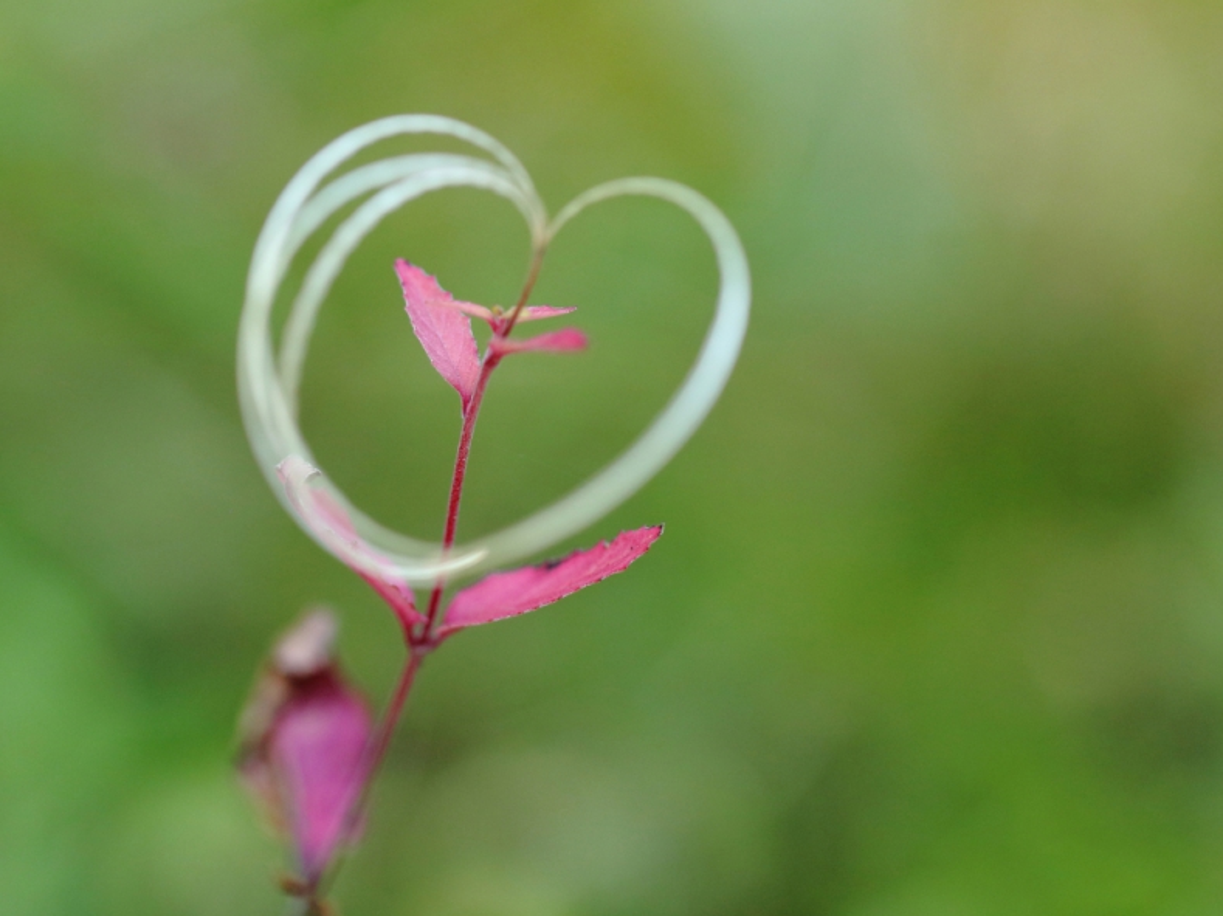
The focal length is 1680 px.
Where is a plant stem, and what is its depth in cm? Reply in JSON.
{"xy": [468, 442], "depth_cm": 7.3}
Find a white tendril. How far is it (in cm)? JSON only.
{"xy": [323, 273], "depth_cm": 8.1}
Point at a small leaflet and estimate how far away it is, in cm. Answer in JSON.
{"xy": [544, 581], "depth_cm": 7.9}
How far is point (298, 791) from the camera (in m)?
0.088
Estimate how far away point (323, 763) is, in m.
0.088
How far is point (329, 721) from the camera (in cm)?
9.0
